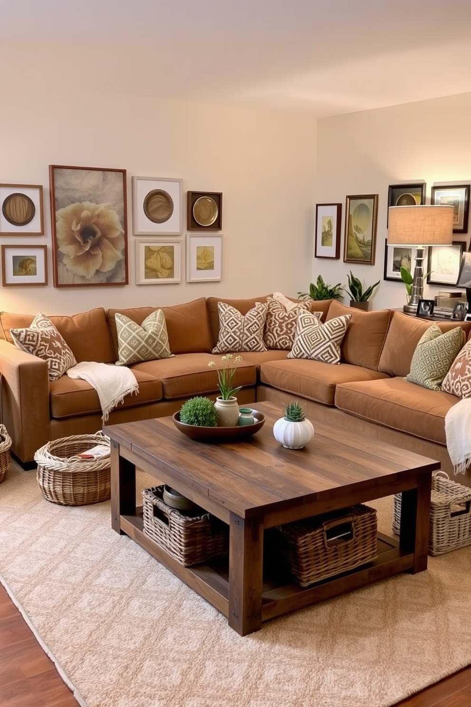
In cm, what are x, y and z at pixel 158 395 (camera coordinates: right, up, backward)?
(-51, -28, -451)

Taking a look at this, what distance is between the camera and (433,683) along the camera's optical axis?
222 cm

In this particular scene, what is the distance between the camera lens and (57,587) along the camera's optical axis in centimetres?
278

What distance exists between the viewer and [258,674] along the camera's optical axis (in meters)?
2.24

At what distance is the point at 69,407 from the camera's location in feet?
13.5

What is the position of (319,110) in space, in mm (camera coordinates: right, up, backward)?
(744, 2156, -6023)

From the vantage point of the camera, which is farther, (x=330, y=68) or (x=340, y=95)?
(x=340, y=95)

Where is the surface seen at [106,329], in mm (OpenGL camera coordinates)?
(-951, 173, -5008)

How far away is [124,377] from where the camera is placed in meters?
4.37

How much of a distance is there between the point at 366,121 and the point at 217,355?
8.07ft

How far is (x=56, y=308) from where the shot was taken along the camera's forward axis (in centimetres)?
529

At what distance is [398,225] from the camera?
16.8 ft

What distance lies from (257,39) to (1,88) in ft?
6.51

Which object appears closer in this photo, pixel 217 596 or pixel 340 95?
pixel 217 596

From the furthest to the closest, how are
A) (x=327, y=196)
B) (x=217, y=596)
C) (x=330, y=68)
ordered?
(x=327, y=196)
(x=330, y=68)
(x=217, y=596)

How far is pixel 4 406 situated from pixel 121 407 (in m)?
0.72

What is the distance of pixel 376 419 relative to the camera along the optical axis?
410cm

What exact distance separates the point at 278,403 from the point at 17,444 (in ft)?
5.29

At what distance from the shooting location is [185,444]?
3029mm

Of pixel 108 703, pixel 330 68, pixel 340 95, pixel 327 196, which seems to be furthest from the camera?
pixel 327 196

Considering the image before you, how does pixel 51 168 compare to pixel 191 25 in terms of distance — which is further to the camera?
pixel 51 168

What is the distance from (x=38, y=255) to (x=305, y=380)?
222 cm

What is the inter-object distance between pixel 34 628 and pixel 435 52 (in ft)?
12.2
